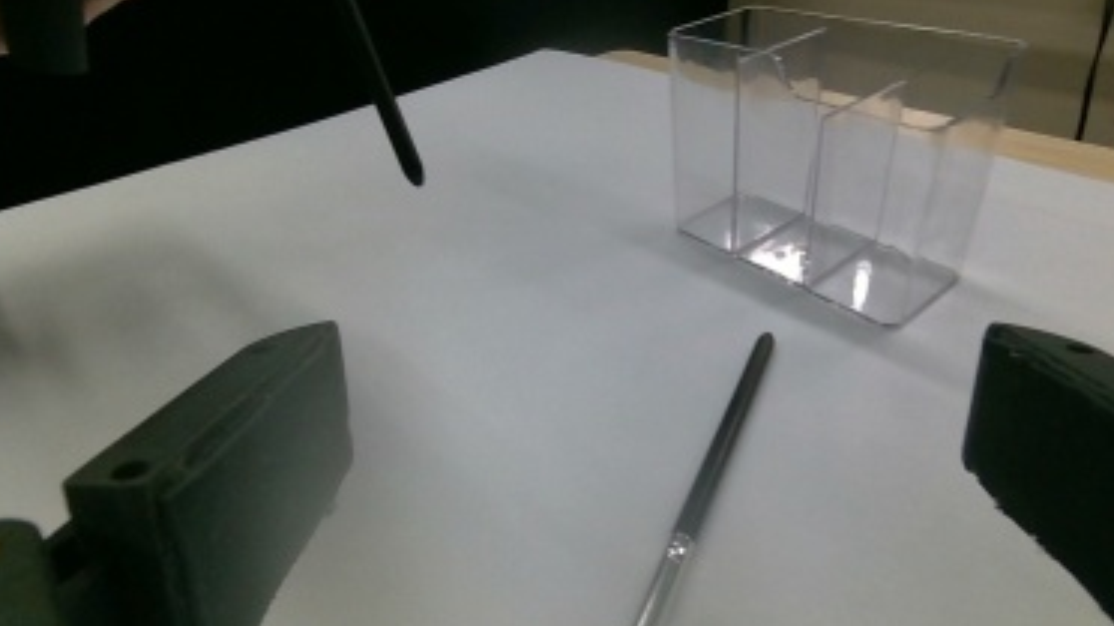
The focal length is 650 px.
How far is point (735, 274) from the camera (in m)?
0.304
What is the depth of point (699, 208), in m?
0.319
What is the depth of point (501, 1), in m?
1.025
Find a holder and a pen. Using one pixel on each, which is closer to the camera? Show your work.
Holder: at (839, 112), depth: about 23.5 cm
Pen: at (690, 522), depth: about 19.4 cm
Compare the depths: 19.4 < 23.5
Closer: pen
